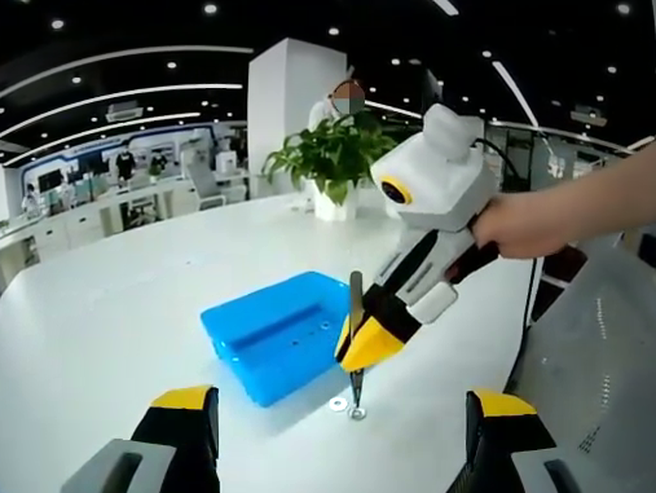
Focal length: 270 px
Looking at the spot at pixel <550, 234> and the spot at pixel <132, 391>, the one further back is the spot at pixel <132, 391>.
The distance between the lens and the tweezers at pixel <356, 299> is 20.0cm.
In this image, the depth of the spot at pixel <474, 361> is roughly 25.5cm.
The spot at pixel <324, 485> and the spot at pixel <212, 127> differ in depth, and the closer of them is the spot at pixel <324, 485>.
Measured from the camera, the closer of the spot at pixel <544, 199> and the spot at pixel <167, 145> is the spot at pixel <544, 199>.
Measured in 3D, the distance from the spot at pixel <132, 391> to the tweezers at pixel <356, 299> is 26.5cm.
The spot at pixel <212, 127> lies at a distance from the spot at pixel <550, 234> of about 541.7cm.
